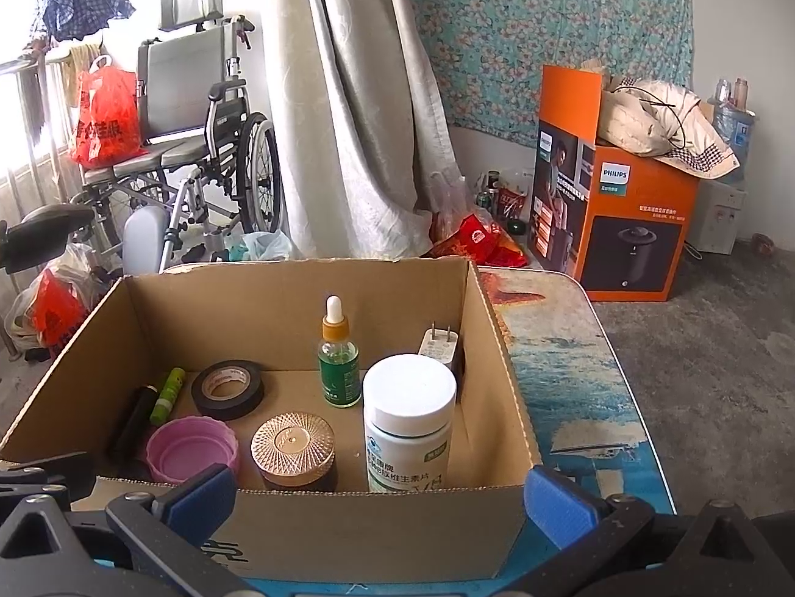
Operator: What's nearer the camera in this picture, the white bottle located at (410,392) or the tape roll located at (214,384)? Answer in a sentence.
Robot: Comparing the white bottle located at (410,392) and the tape roll located at (214,384), the smaller distance from the camera belongs to the white bottle.
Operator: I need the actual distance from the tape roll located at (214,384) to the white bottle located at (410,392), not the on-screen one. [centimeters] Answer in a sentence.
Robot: The 3D distance between the tape roll located at (214,384) and the white bottle located at (410,392) comes to 23.6 centimetres.
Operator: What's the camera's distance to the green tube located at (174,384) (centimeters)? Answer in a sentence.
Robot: The green tube located at (174,384) is at a depth of 41.7 centimetres.
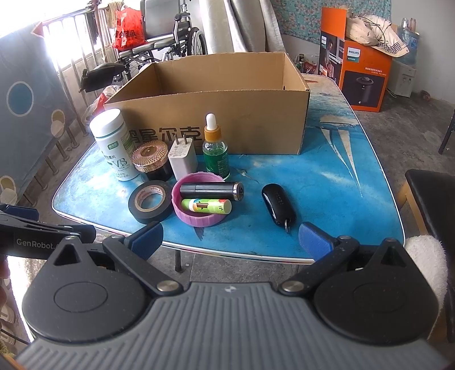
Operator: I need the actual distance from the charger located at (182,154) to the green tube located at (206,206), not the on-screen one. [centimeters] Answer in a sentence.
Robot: The 3D distance between the charger located at (182,154) and the green tube located at (206,206) comes to 8.7 centimetres.
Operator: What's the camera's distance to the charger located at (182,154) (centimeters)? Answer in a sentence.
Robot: The charger located at (182,154) is at a depth of 29.3 centimetres.
